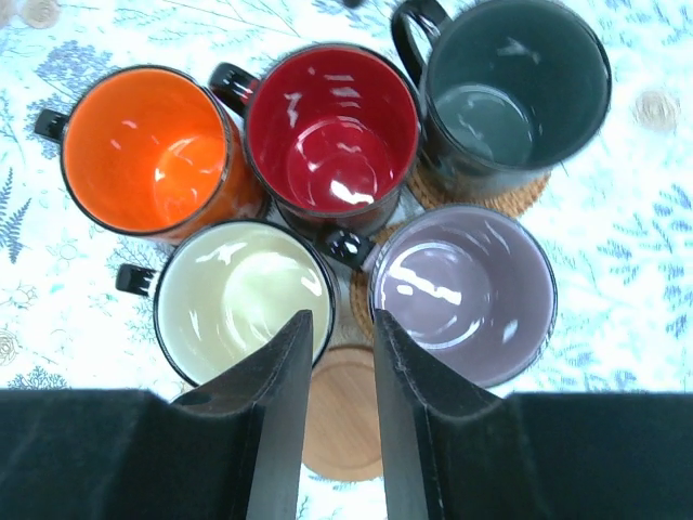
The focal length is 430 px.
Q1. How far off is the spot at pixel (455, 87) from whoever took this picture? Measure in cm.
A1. 27.9

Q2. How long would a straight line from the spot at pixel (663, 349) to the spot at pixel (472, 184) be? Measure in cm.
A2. 18.4

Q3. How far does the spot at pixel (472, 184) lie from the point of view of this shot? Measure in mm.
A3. 240

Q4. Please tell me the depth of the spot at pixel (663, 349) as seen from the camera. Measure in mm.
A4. 287

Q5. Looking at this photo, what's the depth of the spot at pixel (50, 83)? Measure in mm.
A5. 312

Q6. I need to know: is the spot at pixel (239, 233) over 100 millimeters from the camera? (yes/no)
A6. yes

